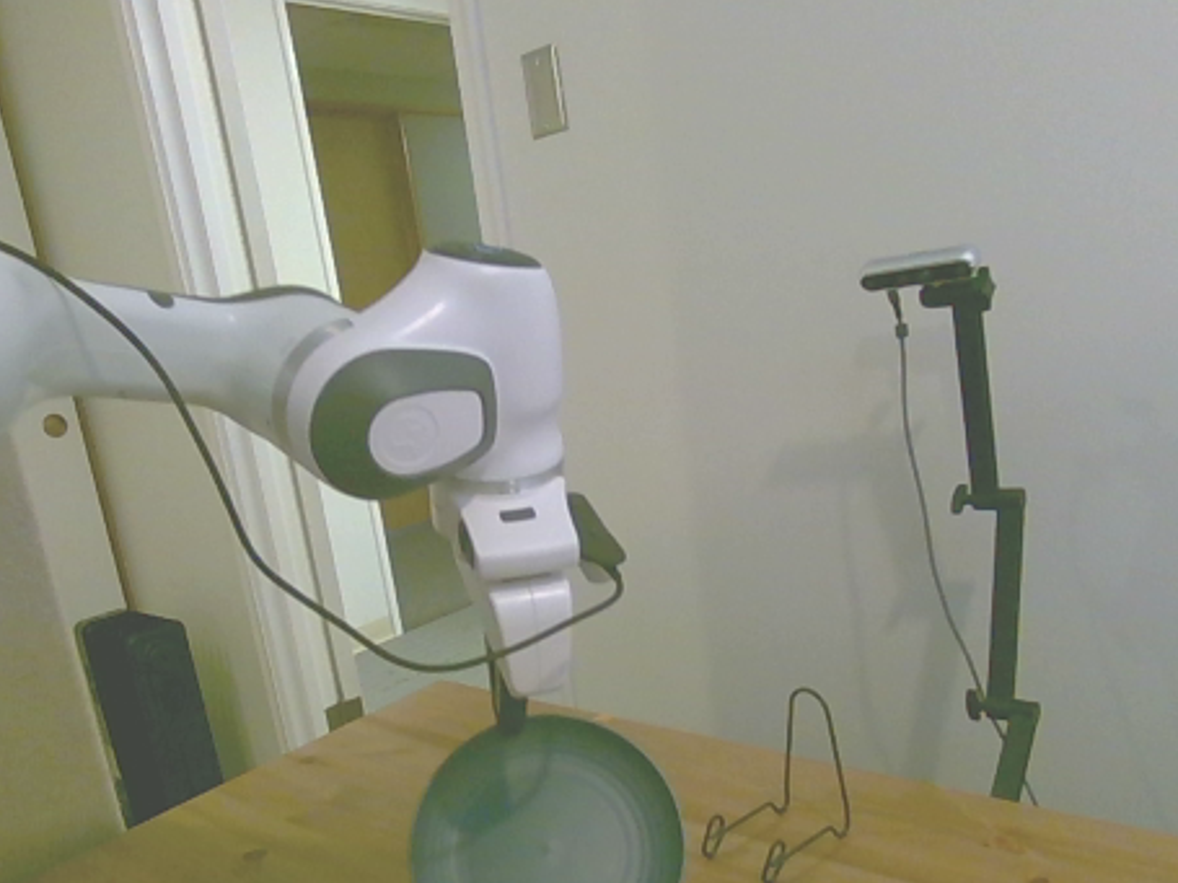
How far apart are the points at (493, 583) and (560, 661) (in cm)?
6.5
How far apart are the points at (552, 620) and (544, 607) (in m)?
0.01
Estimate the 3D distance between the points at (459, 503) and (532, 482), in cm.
4.6
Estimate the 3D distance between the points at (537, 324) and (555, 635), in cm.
18.4
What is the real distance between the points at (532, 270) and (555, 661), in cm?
23.1
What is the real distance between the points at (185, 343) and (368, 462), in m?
0.14
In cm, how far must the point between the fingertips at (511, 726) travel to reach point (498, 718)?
2.2
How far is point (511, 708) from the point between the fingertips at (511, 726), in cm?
2.7
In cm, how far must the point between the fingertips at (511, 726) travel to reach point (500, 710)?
2.8
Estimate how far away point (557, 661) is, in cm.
61.7
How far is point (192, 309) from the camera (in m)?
0.57
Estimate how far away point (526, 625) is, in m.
0.60
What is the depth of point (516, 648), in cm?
60.5
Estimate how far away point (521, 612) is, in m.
0.60
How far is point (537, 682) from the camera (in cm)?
61.9
